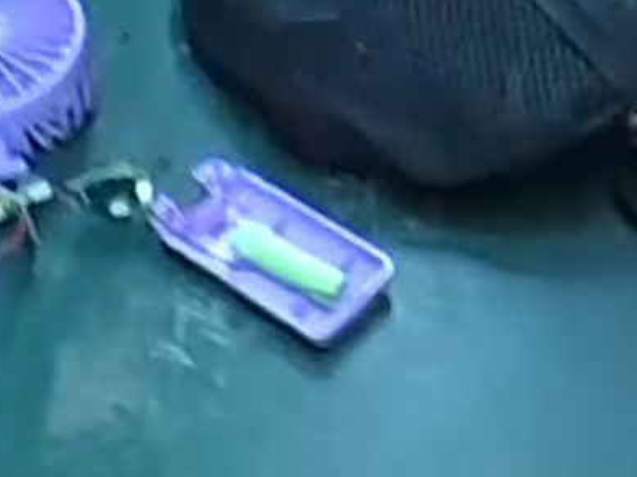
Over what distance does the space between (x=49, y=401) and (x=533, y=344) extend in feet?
0.584

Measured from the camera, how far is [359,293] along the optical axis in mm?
469

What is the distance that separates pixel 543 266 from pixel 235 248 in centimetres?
12.0

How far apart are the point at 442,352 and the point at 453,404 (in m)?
0.024

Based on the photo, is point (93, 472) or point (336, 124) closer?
point (93, 472)

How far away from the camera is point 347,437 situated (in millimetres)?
448

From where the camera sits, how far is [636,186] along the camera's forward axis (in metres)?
0.485

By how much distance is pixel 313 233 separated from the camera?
1.609 feet

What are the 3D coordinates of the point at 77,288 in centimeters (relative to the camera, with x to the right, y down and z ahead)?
(-9.4, 2.0, 49.9)

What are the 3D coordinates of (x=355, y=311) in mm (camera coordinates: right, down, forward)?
(14, 27, 466)

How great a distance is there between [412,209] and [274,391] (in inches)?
3.75

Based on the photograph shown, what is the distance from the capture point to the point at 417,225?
1.656 feet

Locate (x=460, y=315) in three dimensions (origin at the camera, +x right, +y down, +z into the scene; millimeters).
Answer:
(54, 29, 482)

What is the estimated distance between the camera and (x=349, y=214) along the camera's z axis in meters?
0.513

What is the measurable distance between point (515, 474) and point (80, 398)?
0.157m

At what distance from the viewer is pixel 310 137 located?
0.527 metres

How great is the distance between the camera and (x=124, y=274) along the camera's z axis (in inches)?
19.72

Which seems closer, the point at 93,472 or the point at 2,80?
the point at 93,472

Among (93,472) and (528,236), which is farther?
(528,236)

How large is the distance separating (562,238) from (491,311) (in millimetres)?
43

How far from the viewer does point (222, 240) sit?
1.609 ft
